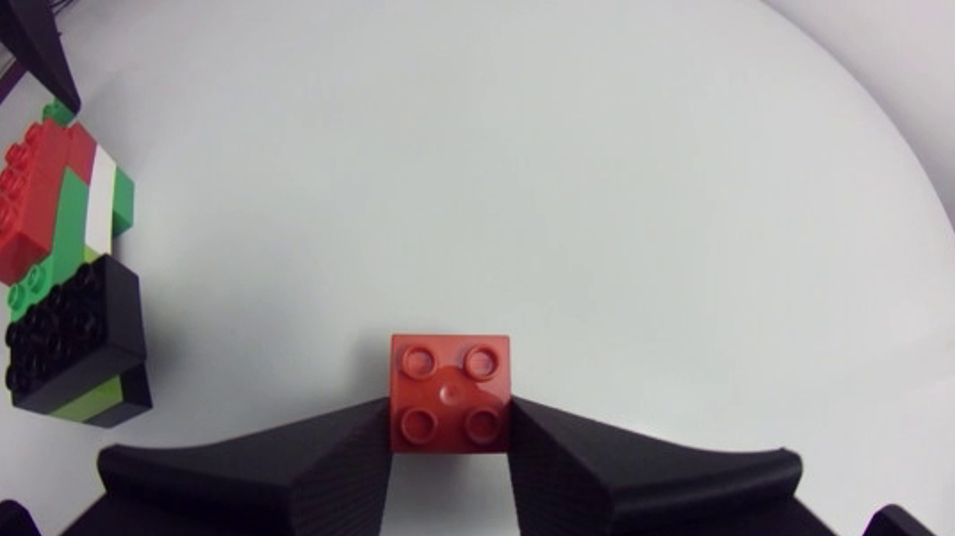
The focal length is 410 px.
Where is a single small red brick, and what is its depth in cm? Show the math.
Location: (451, 381)
Opposite edges: (389, 394), (510, 394)
Apparent size = 510 - 389 = 121 px
Actual size ~ 3.3 cm
Depth = focal length * actual size / apparent size = 410 * 3.3 / 121 = 11.2 cm
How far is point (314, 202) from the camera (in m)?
0.16
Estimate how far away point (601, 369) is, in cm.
14.0
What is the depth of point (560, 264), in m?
0.15
